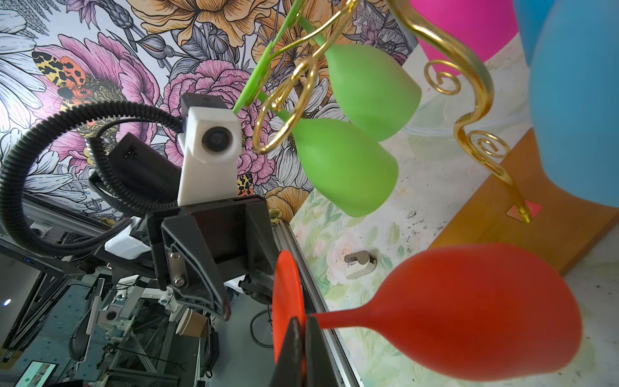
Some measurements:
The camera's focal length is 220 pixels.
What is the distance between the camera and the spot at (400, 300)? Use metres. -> 0.124 metres.
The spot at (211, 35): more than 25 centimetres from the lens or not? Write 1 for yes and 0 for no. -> 1
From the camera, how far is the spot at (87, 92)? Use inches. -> 20.7 inches.
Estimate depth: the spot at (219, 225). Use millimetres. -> 185 millimetres.
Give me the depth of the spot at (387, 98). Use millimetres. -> 245 millimetres.
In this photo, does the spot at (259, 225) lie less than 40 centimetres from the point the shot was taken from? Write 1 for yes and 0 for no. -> 1
